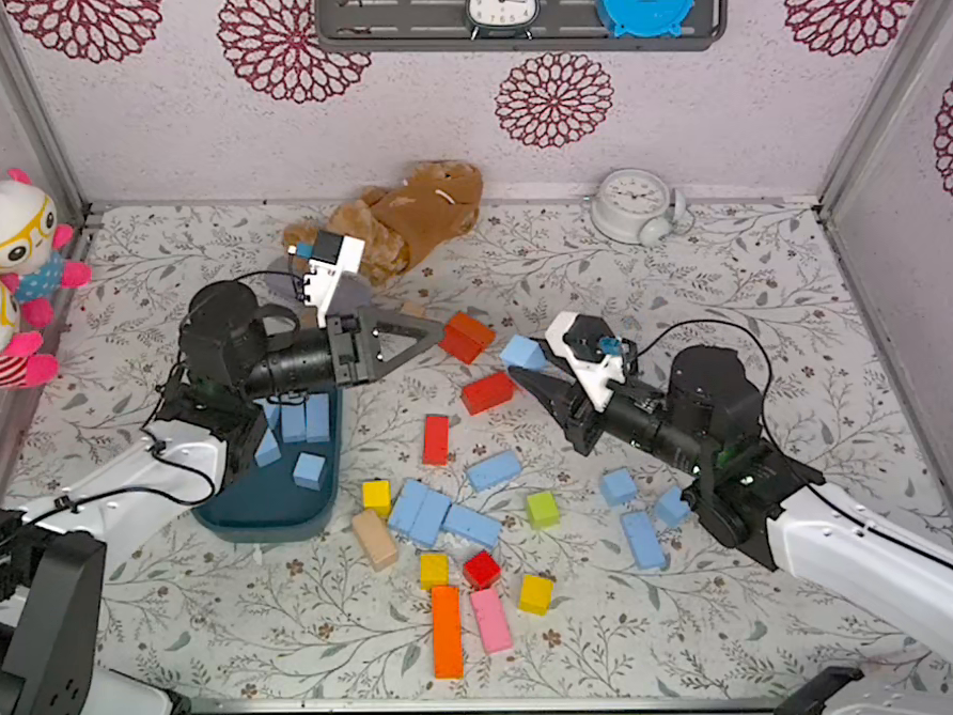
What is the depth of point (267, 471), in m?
0.95
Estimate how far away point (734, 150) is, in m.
1.22
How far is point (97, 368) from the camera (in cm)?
105.5
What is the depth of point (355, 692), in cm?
80.4
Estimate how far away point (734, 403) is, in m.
0.60
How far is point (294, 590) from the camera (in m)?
0.87
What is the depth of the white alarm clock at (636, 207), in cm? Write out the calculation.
Edge pixels: (604, 175), (667, 239)
True size ≈ 14.0 cm
Size in pixels = √((667 - 604)² + (239 - 175)²) = 90 px
Focal length ≈ 800 px
Depth = focal length · true size / size in pixels = 800 · 14.0 / 90 = 124.4 cm
